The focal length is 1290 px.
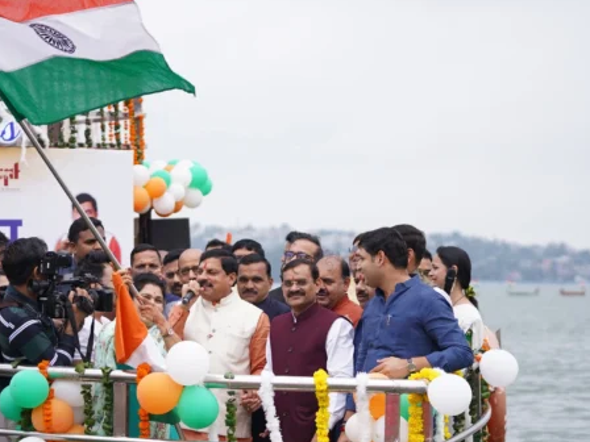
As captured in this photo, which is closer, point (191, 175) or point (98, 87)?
point (98, 87)

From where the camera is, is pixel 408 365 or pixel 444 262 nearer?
pixel 408 365

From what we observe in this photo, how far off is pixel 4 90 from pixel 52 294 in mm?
1218

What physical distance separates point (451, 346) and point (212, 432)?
1.27 meters

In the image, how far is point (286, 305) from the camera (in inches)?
348

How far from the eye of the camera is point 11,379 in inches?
259

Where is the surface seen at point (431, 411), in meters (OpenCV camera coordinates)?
(0.63, 0.88, 6.01)

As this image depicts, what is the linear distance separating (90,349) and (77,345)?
3.8 inches

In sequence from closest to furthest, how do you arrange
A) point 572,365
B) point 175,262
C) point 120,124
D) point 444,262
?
1. point 444,262
2. point 175,262
3. point 120,124
4. point 572,365

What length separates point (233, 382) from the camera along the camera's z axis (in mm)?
6148

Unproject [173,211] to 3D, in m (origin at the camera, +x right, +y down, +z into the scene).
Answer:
(-1.44, -0.12, 15.22)

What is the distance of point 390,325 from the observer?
6.73 meters

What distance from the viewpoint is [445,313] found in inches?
261

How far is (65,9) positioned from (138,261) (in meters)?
2.49

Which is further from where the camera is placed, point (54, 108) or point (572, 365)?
point (572, 365)

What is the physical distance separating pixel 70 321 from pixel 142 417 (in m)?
0.91

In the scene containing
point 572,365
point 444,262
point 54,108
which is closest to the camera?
point 54,108

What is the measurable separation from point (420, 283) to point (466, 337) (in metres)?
0.57

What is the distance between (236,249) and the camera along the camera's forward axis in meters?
9.78

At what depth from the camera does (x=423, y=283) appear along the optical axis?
6818mm

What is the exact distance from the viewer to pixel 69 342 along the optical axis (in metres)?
6.92

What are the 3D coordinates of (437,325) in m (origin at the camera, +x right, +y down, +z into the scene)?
(0.73, 0.53, 6.61)

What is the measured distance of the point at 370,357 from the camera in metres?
6.82
